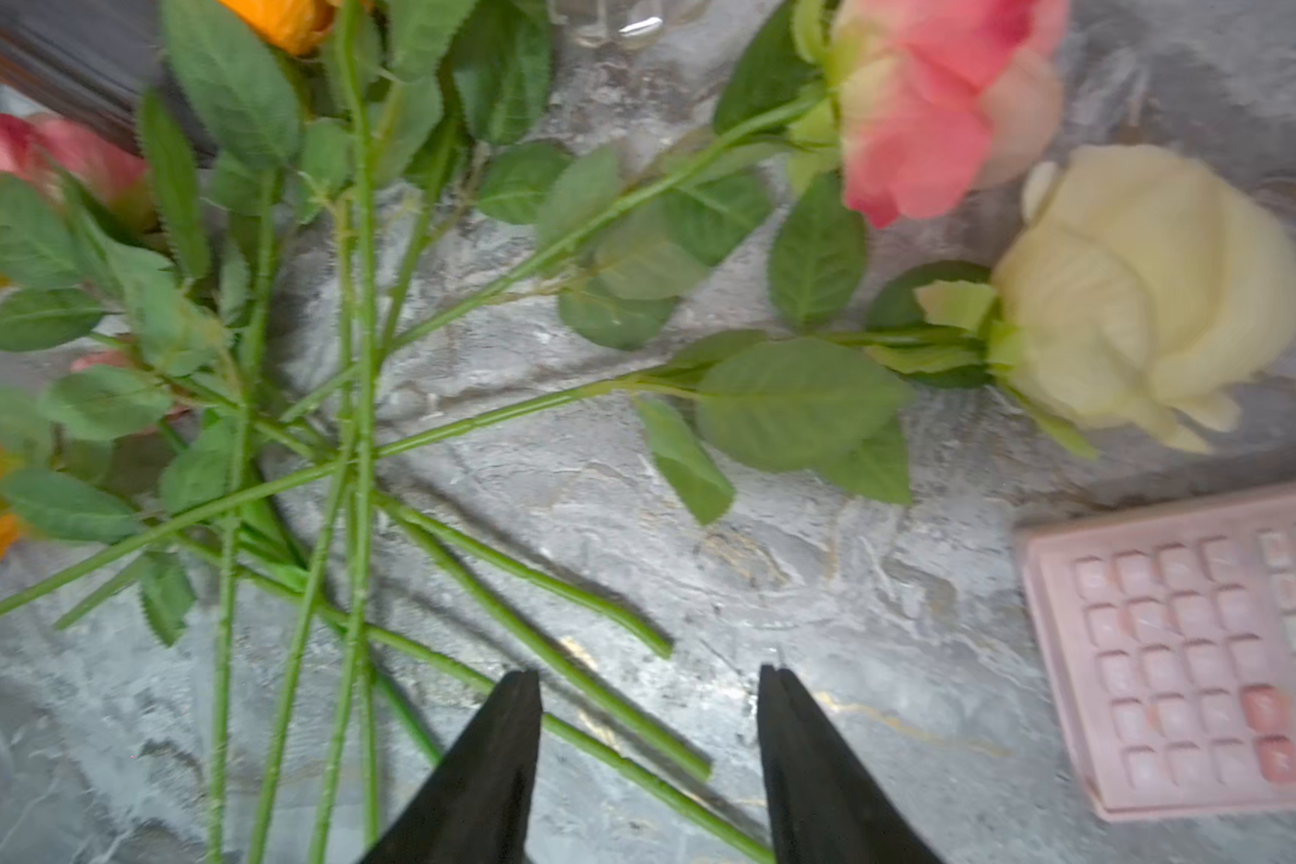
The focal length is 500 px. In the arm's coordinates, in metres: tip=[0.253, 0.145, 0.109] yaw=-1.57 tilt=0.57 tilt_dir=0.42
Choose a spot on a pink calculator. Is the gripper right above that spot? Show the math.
Pink calculator: at (1217, 613)
Where the gripper would land: (722, 563)
Error right in the picture ~ 0.145 m
Error up in the picture ~ -0.001 m
Picture right, in the arm's axes = (cos(yaw), sin(yaw)) = (cos(-1.57), sin(-1.57)) = (0.001, -1.000)
Picture up, in the arm's axes = (-sin(yaw), cos(yaw)) = (1.000, 0.001)
Move = error right * picture right + error up * picture up = 0.145 * (0.001, -1.000) + (-0.001) * (1.000, 0.001) = (-0.001, -0.145) m
Target = tip + move = (0.253, 0.145) + (-0.001, -0.145) = (0.252, 0.000) m
Distance to move = sqrt((-0.001)**2 + (-0.145)**2) = 0.145 m
Lined up (within 0.02 m)? 0.145 >= 0.02, so no
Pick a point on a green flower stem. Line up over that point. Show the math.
Green flower stem: at (653, 734)
Where the gripper would land: (722, 563)
Error right in the picture ~ -0.026 m
Error up in the picture ~ -0.064 m
Picture right, in the arm's axes = (cos(yaw), sin(yaw)) = (cos(-1.57), sin(-1.57)) = (0.001, -1.000)
Picture up, in the arm's axes = (-sin(yaw), cos(yaw)) = (1.000, 0.001)
Move = error right * picture right + error up * picture up = -0.026 * (0.001, -1.000) + (-0.064) * (1.000, 0.001) = (-0.064, 0.026) m
Target = tip + move = (0.253, 0.145) + (-0.064, 0.026) = (0.189, 0.171) m
Distance to move = sqrt((-0.064)**2 + 0.026**2) = 0.069 m
Already lined up (within 0.02 m)? 0.069 >= 0.02, so no
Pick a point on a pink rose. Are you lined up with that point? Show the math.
Pink rose: at (943, 36)
Where the gripper would land: (722, 563)
Error right in the picture ~ 0.064 m
Error up in the picture ~ 0.143 m
Picture right, in the arm's axes = (cos(yaw), sin(yaw)) = (cos(-1.57), sin(-1.57)) = (0.001, -1.000)
Picture up, in the arm's axes = (-sin(yaw), cos(yaw)) = (1.000, 0.001)
Move = error right * picture right + error up * picture up = 0.064 * (0.001, -1.000) + 0.143 * (1.000, 0.001) = (0.143, -0.064) m
Target = tip + move = (0.253, 0.145) + (0.143, -0.064) = (0.396, 0.081) m
Distance to move = sqrt(0.143**2 + (-0.064)**2) = 0.157 m
Lined up (within 0.02 m)? 0.157 >= 0.02, so no
